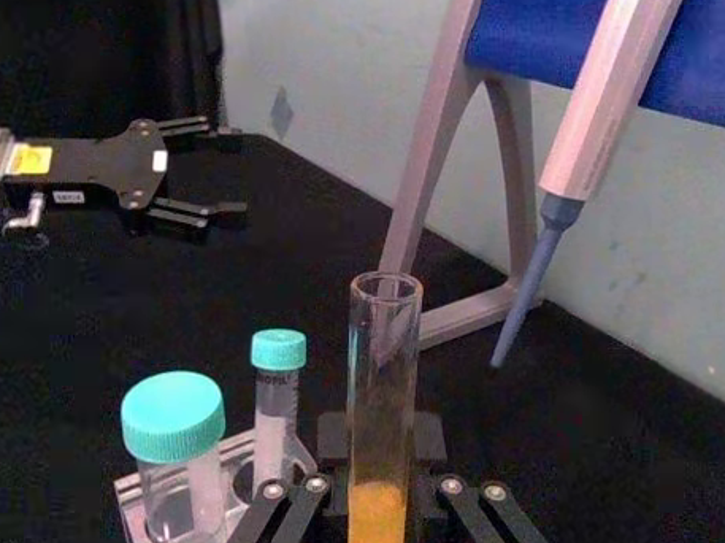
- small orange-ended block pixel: No small orange-ended block in view.
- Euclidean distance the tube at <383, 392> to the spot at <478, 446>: 10.0 inches.
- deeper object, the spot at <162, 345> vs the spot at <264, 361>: The spot at <162, 345>.
